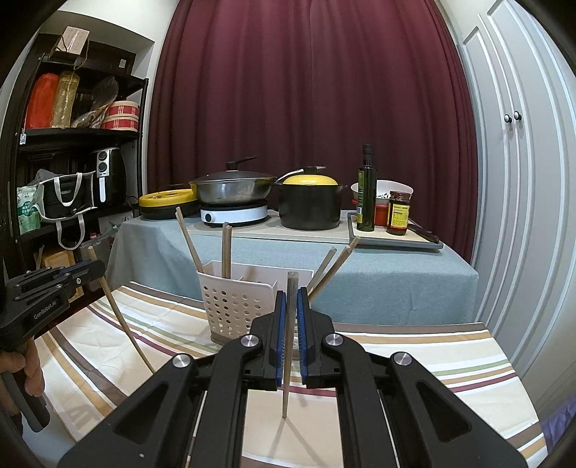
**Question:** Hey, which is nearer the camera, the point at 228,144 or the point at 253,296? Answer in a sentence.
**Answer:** For the point at 228,144 versus the point at 253,296, closer to the camera is the point at 253,296.

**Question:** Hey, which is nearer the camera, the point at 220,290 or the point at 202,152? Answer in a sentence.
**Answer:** For the point at 220,290 versus the point at 202,152, closer to the camera is the point at 220,290.

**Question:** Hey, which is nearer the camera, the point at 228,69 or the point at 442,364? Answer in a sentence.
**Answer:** For the point at 228,69 versus the point at 442,364, closer to the camera is the point at 442,364.

